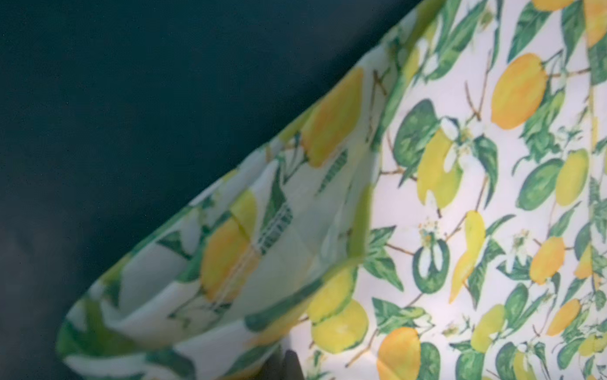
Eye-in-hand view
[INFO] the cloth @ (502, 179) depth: 12 centimetres.
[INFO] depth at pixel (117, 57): 6 centimetres.
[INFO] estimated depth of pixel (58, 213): 6 centimetres.
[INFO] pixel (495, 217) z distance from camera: 12 centimetres.
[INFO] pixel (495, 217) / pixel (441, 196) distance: 3 centimetres.
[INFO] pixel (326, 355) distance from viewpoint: 10 centimetres.
